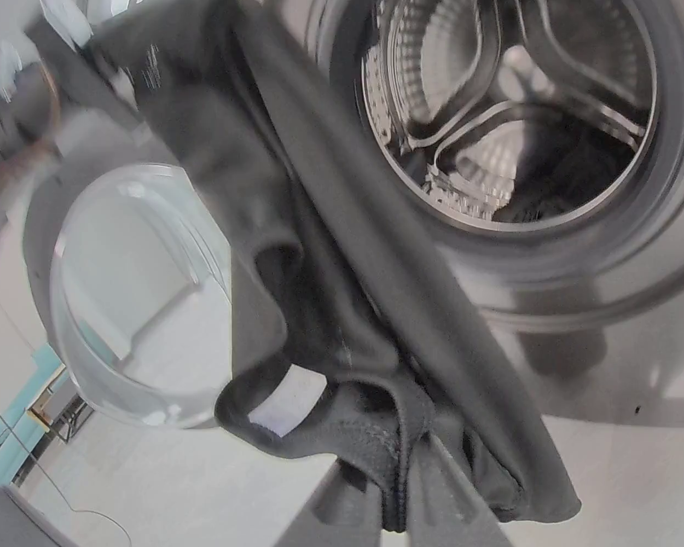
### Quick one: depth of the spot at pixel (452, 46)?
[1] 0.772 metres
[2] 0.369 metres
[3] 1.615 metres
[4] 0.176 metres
[2]

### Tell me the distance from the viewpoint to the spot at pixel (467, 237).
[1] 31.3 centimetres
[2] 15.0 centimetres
[1]

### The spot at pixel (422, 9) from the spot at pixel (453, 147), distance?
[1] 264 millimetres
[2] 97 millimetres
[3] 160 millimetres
[1]

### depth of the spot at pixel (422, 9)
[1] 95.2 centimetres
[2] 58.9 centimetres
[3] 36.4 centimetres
[3]

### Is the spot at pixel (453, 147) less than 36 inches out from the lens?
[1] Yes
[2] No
[1]

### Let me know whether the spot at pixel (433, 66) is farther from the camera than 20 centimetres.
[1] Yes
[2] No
[1]

